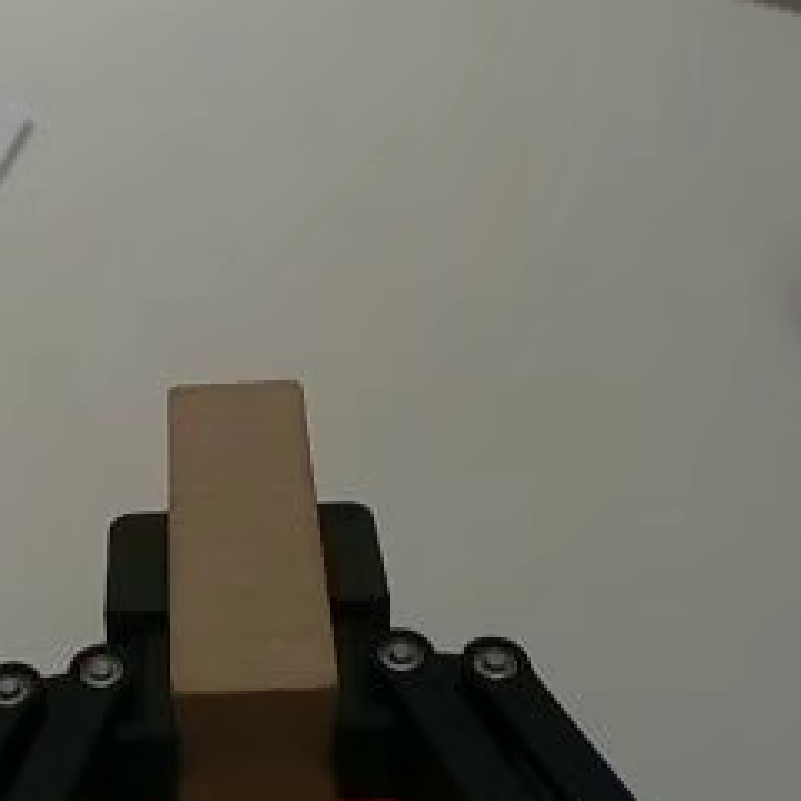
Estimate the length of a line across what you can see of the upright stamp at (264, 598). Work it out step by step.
Actual size ~ 1.8 cm
Edges: (169, 603), (329, 596)
Size in the image = sqrt((329 - 169)**2 + (603 - 596)**2) = 160 px
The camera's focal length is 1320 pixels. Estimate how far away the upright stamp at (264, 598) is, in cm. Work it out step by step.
Distance from the camera = focal length * actual size / size in the image = 1320 * 1.8 / 160 = 14.8 cm
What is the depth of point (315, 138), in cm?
32.5
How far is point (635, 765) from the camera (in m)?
0.205
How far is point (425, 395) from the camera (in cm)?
26.2
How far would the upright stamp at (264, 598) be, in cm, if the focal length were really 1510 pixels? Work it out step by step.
Distance from the camera = focal length * actual size / size in the image = 1510 * 1.8 / 160 = 17.0 cm
